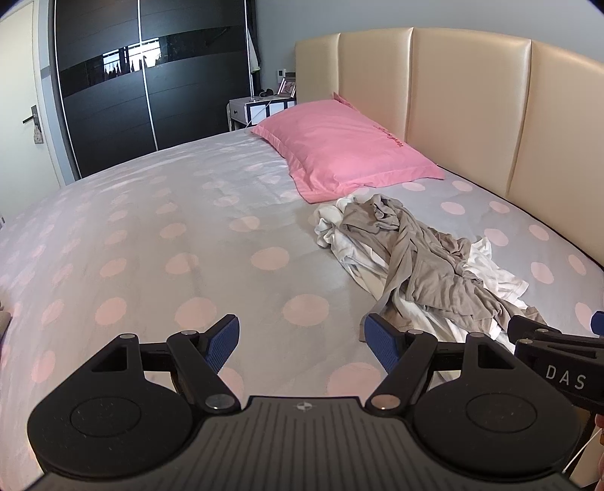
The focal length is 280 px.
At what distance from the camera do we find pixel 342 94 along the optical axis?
124.3 cm

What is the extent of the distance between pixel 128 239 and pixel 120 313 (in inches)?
10.72

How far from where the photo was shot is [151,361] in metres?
0.083

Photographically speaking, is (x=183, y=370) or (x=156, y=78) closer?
(x=183, y=370)

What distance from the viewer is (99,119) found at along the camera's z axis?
168.4 centimetres

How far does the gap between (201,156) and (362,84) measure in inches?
30.78

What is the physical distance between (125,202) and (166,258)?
0.451m

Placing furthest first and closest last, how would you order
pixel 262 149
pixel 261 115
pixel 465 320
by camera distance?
pixel 261 115 > pixel 262 149 > pixel 465 320

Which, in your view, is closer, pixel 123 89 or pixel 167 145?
pixel 123 89

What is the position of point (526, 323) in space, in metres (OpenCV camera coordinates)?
(0.132, 0.042, 0.128)

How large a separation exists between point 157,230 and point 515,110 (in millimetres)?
1043

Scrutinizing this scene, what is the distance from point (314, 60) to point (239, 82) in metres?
1.148

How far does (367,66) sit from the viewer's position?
1011mm

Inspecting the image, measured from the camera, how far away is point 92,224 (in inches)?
28.00

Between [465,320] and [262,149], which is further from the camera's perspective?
[262,149]

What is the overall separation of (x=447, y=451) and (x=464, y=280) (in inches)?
16.00

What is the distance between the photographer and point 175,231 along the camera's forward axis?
64.1 centimetres

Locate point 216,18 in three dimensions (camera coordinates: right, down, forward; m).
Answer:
(-0.759, -2.000, 1.710)

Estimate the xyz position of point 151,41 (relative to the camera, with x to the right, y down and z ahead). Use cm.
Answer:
(-125.6, -171.9, 156.6)

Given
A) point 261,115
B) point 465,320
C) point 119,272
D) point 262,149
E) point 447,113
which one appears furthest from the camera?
point 261,115

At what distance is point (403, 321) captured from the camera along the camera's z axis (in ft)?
1.233

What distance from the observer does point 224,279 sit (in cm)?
49.7

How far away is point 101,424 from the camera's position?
0.043 m
